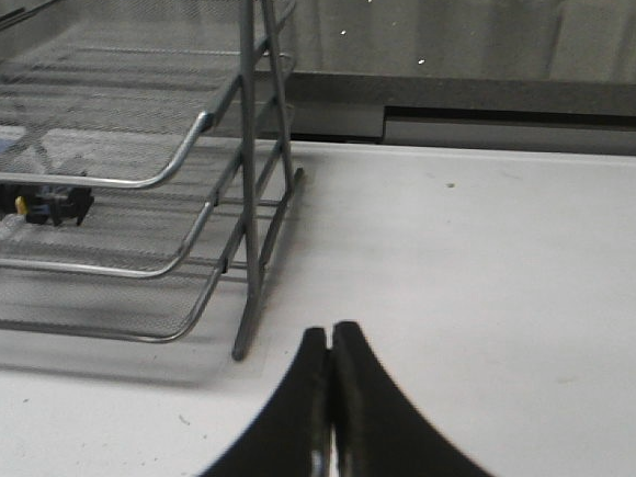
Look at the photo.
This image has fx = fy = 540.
I need to know: is the surface at x=276, y=88 nearer the camera than the surface at x=161, y=475 is? Answer in JSON. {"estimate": false}
So how far away from us is the surface at x=36, y=23 in this picture (inches)? Answer in JSON. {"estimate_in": 21.2}
How far is the surface at x=228, y=303 from where the picture was taken (inches)? Answer in JSON. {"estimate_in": 18.6}
distance camera the surface at x=79, y=277
Report lengths in inches. Answer in JSON. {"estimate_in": 19.5}
